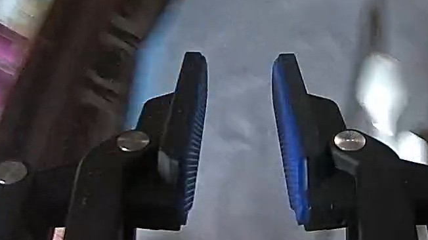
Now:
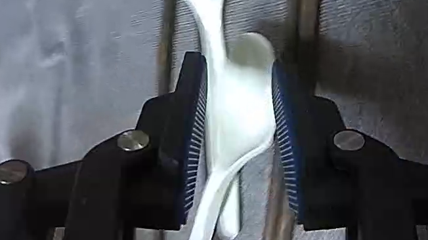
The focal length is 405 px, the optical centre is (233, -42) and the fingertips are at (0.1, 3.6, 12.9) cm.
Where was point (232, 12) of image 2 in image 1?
[398, 127]
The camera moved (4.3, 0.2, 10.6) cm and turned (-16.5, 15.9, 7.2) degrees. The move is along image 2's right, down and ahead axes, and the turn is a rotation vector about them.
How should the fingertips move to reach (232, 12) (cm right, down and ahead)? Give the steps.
In image 1: (398, 127)
Lens distortion: too large to triangulate
Estimated depth ≈ 16.4 cm
Right of the camera = (x - centre x) * depth / focal length = (232 - 233) * 16.4 / 405 = 0.0 cm
Down from the camera = (y - centre y) * depth / focal length = (12 - (-42)) * 16.4 / 405 = 2.2 cm
From the fingertips = (right, down, depth) - fingertips = (0.0, 2.2, 16.4) - (0.1, 3.6, 12.9) = (-0.1, -1.4, 3.5) cm
Between the fingers? no
